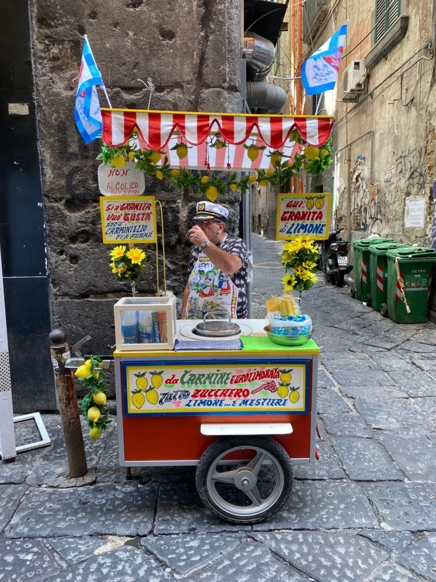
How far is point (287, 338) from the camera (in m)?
2.402
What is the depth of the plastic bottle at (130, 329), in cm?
241.2
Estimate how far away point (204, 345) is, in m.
2.430
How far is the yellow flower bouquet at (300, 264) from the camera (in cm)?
252.7
